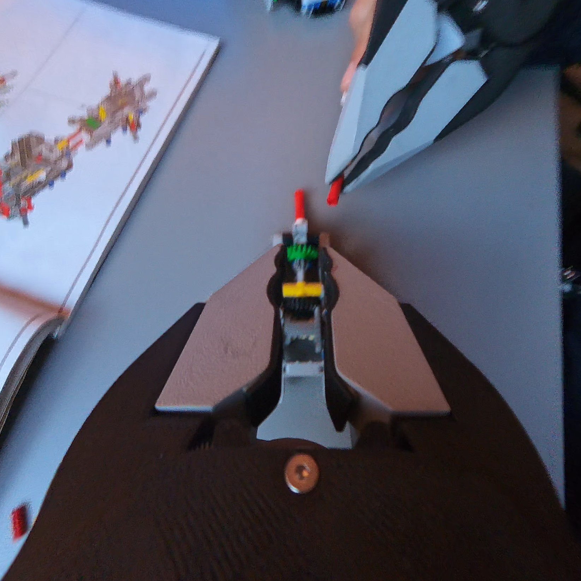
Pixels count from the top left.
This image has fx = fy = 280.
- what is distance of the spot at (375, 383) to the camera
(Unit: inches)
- roughly 2.7in
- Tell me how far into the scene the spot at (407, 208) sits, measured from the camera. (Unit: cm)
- roughly 21.5cm
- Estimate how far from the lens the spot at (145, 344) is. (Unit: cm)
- roughly 19.6cm
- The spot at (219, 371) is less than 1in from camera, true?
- no
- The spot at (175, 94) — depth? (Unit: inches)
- roughly 9.1in
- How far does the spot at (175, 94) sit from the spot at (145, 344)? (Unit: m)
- roughly 0.202m
